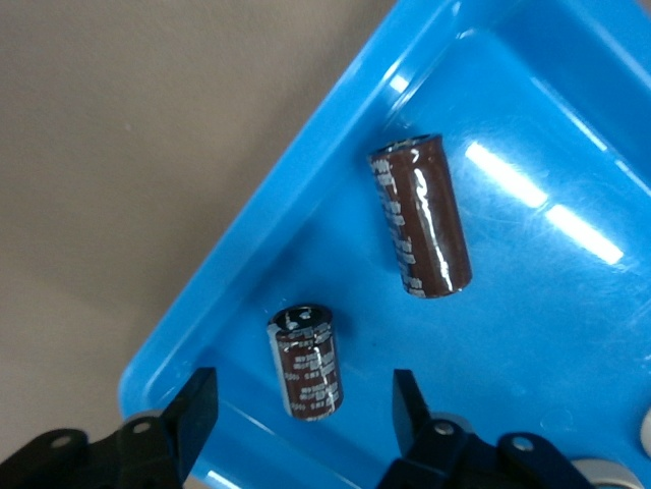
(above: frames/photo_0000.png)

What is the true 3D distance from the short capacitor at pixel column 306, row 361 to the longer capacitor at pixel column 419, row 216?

7.7 cm

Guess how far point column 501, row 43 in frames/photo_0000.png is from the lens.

15.0 cm

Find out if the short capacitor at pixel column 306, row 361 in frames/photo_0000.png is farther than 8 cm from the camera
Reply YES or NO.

YES

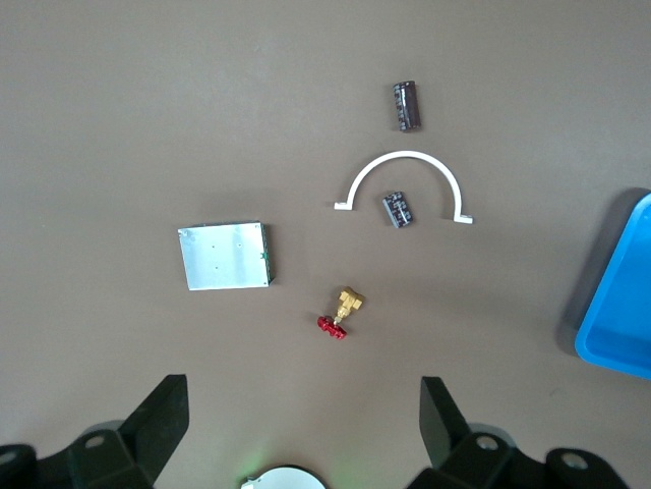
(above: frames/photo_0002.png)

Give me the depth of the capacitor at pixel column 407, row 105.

52.9 cm

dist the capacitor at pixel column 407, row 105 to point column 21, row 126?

59.9 cm

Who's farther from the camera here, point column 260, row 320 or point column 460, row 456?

point column 260, row 320

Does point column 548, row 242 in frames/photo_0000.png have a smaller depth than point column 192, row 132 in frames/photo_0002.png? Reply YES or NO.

YES

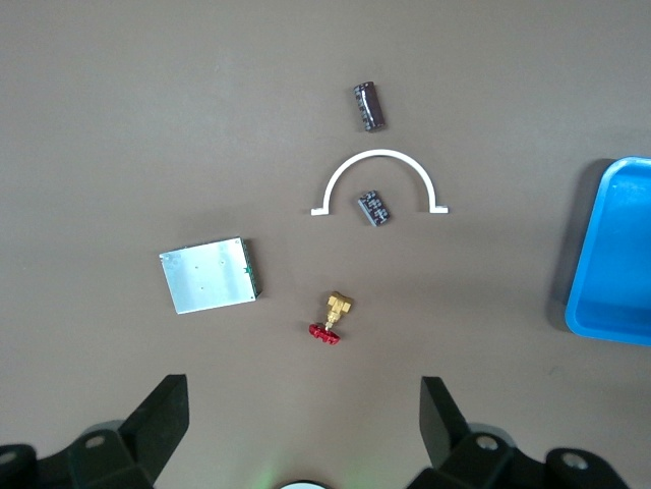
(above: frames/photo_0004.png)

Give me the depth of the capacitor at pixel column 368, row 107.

54.2 cm

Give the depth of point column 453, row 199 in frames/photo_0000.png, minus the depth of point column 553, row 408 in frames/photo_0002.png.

-48.8 cm

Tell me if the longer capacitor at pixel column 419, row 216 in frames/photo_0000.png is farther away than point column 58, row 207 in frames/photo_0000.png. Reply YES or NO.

NO

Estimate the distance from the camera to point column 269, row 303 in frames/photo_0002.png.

64.7 cm

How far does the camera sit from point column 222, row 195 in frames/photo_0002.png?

61.2 cm

